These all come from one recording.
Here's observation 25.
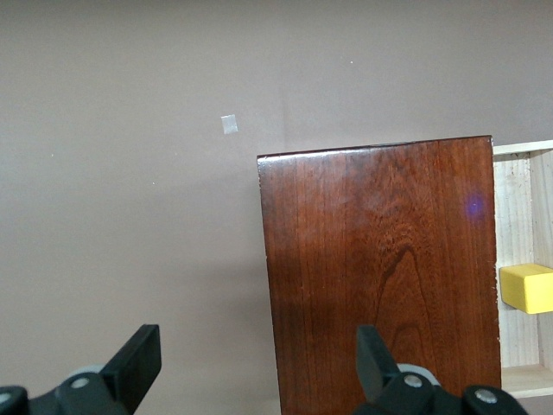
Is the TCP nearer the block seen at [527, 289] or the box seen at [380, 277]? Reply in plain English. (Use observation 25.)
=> It's the box.
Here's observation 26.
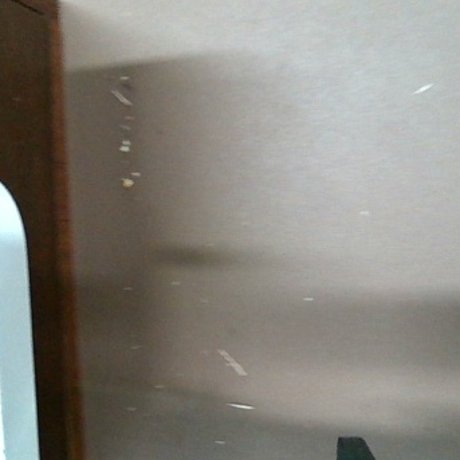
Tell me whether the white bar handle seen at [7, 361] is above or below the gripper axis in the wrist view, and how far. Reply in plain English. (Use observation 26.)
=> Estimate: 1.8 inches up.
